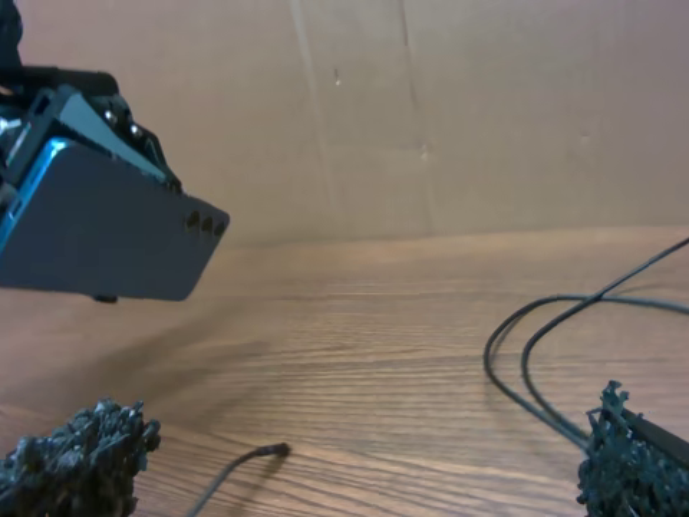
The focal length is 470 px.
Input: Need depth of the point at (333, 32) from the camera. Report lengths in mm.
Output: 590 millimeters.
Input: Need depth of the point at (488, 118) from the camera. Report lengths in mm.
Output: 563 millimeters.
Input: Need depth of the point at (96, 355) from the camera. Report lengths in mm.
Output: 558 millimeters.
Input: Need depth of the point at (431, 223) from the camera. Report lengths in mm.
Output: 650 millimeters.
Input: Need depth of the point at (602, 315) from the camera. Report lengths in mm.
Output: 406 millimeters.
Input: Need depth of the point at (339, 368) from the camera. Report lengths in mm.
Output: 429 millimeters.
